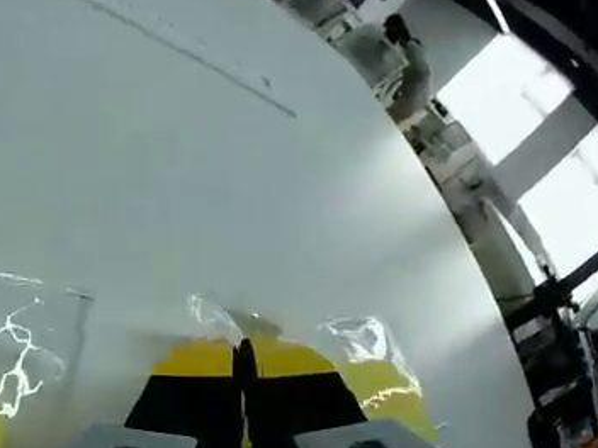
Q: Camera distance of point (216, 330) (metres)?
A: 0.148 metres.
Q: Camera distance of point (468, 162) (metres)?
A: 4.517 metres.
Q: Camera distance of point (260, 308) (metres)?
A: 0.175 metres.
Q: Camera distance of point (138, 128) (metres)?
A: 0.181 metres.
